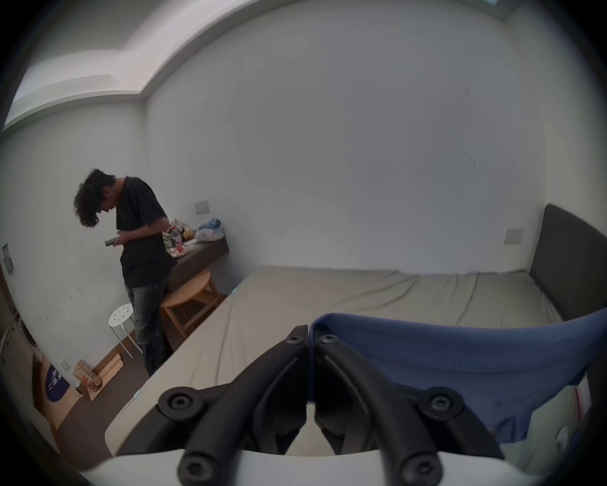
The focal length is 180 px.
Prompt: How far does the camera sit from pixel (346, 285) in m? Answer in a sentence.
Response: The depth at pixel (346, 285) is 0.908m.

Prompt: Pixel (305, 233) — depth in m? Answer in a sentence.
Response: As far as I can tell, pixel (305, 233) is 1.140m from the camera.

Prompt: Seen from the camera, which is farther off, pixel (286, 212) or pixel (302, 379)? Answer in a sentence.
Response: Between pixel (286, 212) and pixel (302, 379), the greater distance from the camera belongs to pixel (286, 212).

Prompt: Based on this photo, what's the distance between pixel (305, 233) and pixel (391, 277) in m? Answer in a sentence.
Response: The actual distance between pixel (305, 233) and pixel (391, 277) is close to 0.569m.

